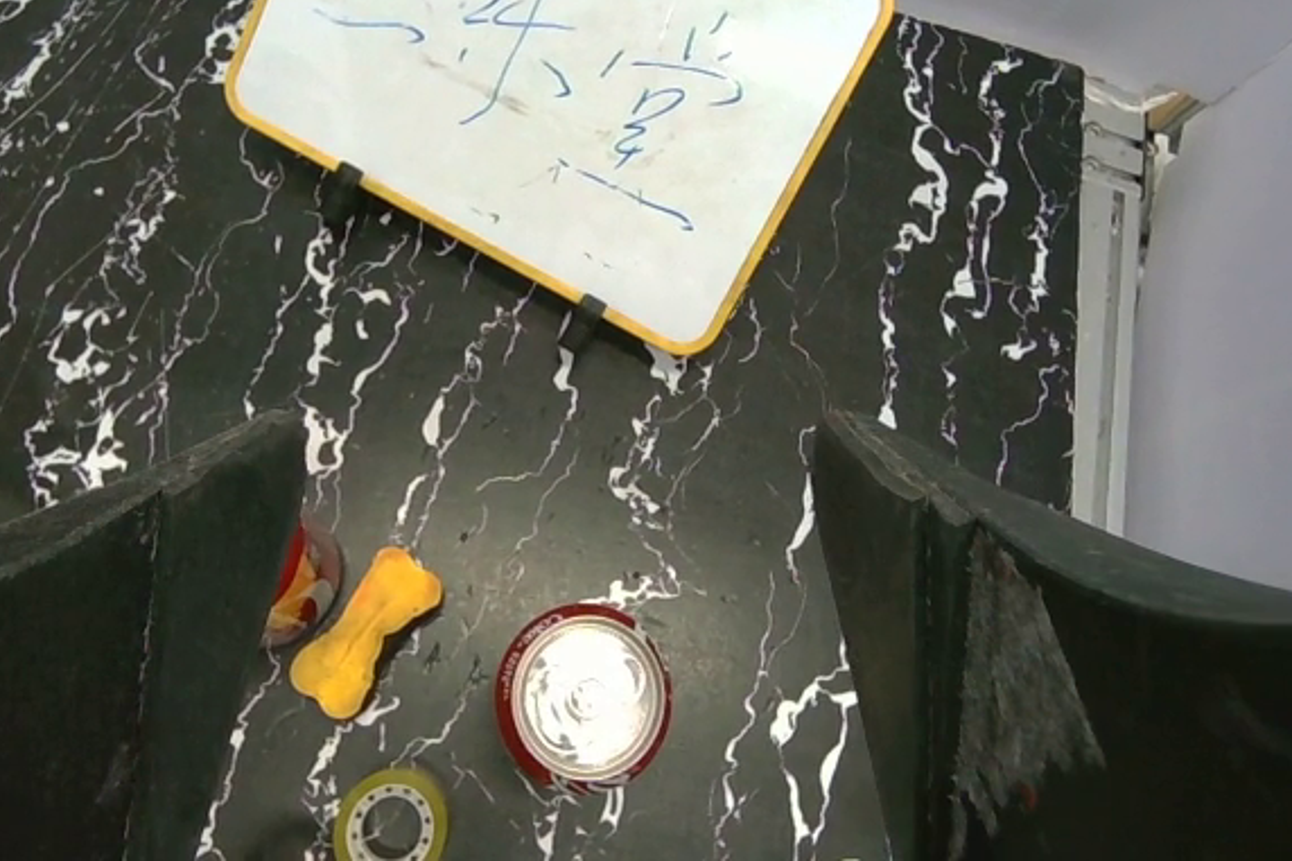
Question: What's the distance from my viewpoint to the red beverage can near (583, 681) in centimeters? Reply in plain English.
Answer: I'd estimate 31.0 centimetres.

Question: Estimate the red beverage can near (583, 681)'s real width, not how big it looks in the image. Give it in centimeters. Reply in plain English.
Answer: About 6.1 centimetres across.

